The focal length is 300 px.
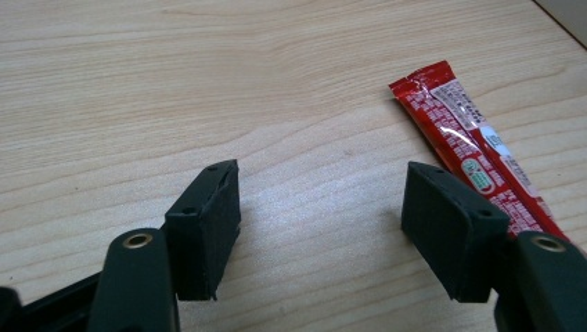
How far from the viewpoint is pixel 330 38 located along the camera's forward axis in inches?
6.19

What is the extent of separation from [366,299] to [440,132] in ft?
0.23

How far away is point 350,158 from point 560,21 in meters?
0.15

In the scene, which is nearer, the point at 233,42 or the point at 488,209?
the point at 488,209

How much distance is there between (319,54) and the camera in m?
0.15

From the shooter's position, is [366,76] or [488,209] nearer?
[488,209]

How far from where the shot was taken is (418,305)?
9.3 centimetres

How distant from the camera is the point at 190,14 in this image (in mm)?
166

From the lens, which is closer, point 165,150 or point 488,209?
point 488,209

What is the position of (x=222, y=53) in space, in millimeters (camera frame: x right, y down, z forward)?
(-35, -56, 150)

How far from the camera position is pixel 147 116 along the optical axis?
129mm

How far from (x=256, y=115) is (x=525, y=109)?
0.12 meters

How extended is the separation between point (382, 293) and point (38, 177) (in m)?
0.13

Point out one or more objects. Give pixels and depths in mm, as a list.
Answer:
- sachet [472, 158]: 110 mm

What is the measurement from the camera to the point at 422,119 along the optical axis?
0.12 metres

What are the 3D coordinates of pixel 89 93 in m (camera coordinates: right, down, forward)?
(-0.093, -0.033, 0.136)

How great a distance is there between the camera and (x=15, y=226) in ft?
0.34

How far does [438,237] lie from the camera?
0.235 ft
